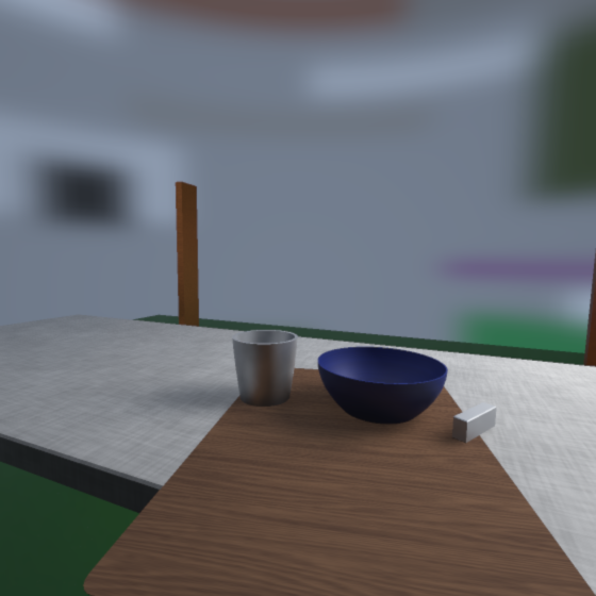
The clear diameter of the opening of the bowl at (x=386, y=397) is 14.0 centimetres.
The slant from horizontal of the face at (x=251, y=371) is 83 degrees.
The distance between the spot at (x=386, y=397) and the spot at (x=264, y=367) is 13.6 centimetres.
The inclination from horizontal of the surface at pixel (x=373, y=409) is 58 degrees.
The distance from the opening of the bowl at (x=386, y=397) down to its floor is 5.0 centimetres.
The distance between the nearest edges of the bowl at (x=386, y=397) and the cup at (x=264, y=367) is 2.7 centimetres.
